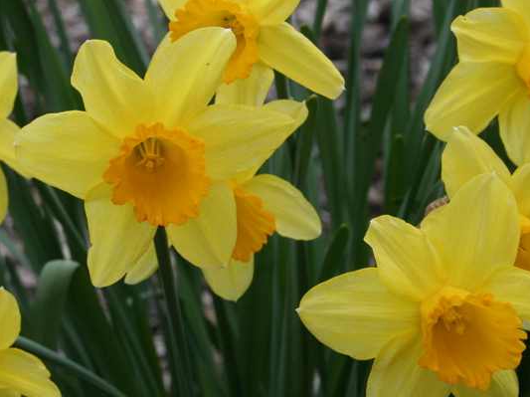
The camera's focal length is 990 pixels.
What depth does the camera see the daffodil bloom facing camera near (152, 151) at? Reply in plain English.
Answer: Relative to the camera, the daffodil bloom facing camera near (152, 151) sits at a depth of 29cm.
how far the yellow petal near (358, 313) from the flower center near (159, 174)
Reply in plain English.
Answer: The Euclidean distance from the yellow petal near (358, 313) to the flower center near (159, 174) measures 7cm.
What depth does the camera see pixel (454, 326) at? Reply in plain English.
Answer: Pixel (454, 326) appears at a camera distance of 29cm.
Estimate how far from the lens the flower center near (159, 174) is. Reply in plain English.
Answer: The estimated depth of the flower center near (159, 174) from the camera is 29cm.
Estimate the camera's range to pixel (209, 167). Reply in plain English.
Answer: In camera coordinates, pixel (209, 167) has a depth of 28cm.
